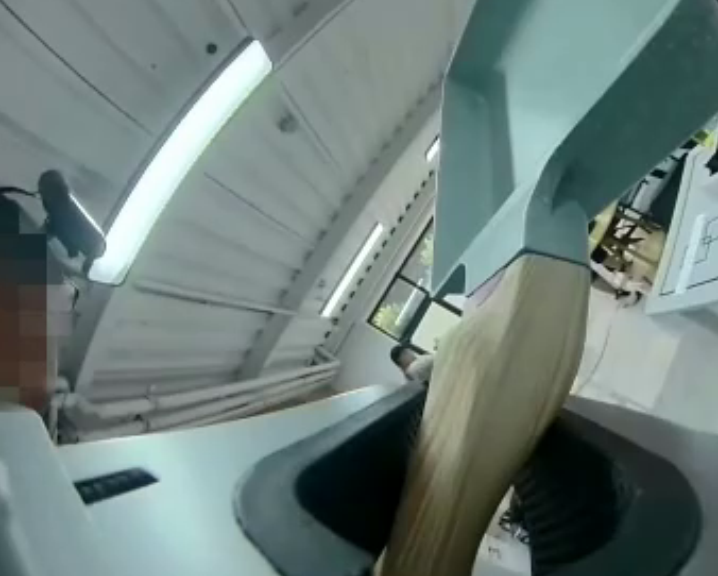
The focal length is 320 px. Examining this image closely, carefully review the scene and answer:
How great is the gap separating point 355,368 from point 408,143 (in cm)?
338.3

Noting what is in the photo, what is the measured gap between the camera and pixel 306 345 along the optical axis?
15.367 feet

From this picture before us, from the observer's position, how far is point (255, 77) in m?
1.337

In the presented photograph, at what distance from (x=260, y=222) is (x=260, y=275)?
0.572 meters

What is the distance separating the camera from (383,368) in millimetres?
4971

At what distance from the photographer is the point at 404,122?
338.1 cm

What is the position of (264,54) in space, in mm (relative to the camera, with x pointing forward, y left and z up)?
(1281, 503, 1024)

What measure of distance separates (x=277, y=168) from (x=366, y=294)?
2.981 metres

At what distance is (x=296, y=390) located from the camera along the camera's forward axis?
413.1 cm

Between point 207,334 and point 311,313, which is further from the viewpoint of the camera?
point 311,313

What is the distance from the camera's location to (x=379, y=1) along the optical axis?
1897 mm

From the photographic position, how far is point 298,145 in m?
2.388

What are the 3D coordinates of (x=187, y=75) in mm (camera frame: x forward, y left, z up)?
(1419, 937, 997)

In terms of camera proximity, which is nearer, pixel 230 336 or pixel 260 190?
pixel 260 190

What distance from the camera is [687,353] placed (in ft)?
3.816

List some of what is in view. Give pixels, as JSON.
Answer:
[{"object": "pan", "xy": [574, 71]}, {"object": "handle", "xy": [474, 475]}]

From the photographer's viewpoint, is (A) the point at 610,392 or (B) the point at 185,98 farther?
(A) the point at 610,392

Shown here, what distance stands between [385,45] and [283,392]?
3.712 meters
